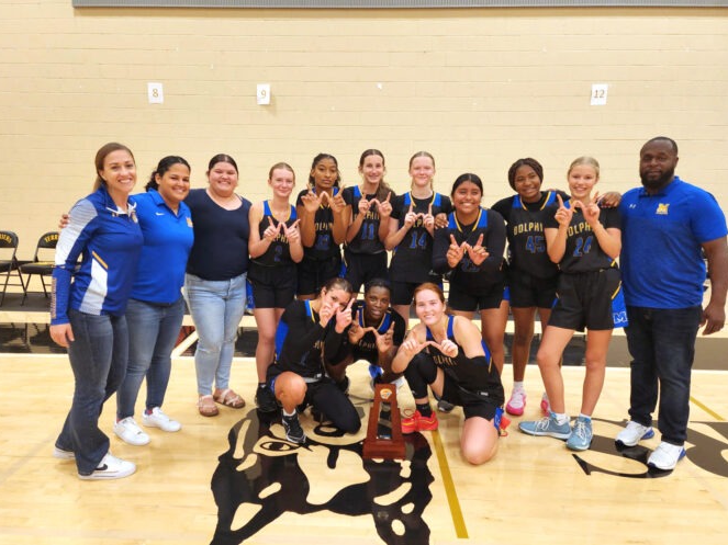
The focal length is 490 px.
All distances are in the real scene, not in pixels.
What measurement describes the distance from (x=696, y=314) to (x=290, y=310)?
7.54ft

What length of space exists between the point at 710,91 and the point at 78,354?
8.57 m

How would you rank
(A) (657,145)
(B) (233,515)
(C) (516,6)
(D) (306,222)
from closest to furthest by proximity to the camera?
(B) (233,515)
(A) (657,145)
(D) (306,222)
(C) (516,6)

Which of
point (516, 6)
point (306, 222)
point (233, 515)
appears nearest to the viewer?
point (233, 515)

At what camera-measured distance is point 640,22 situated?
709 centimetres

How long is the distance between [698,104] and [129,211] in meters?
8.00

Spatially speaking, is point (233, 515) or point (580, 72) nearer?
point (233, 515)

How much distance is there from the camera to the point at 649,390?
3.02 metres

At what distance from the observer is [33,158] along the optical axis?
24.8 ft

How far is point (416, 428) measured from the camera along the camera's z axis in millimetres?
3178

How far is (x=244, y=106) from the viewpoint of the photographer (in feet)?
24.3

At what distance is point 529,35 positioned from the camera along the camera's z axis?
7.13 metres

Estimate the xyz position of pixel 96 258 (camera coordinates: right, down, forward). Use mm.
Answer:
(-1243, -66, 2280)

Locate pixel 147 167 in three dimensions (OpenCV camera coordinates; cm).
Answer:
(-331, -161, 754)

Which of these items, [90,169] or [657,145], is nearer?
[657,145]

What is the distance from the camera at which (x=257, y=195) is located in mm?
7660

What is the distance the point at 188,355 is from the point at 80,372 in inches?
93.9

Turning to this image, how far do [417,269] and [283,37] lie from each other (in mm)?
5294

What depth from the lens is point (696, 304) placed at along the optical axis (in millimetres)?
2690

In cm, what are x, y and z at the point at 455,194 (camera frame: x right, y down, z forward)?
(58, -50, 317)

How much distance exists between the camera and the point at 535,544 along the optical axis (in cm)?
213

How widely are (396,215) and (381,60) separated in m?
4.58

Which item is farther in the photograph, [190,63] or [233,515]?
[190,63]
